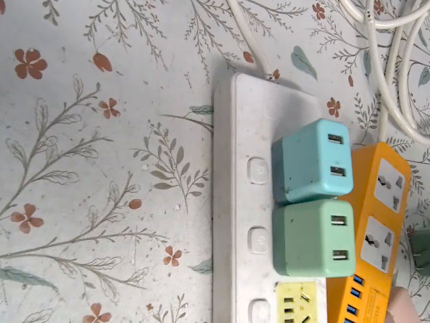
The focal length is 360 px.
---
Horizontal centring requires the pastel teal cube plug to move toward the left.
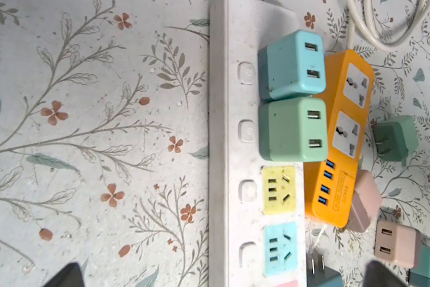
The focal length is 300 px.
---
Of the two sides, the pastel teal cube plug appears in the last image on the right.
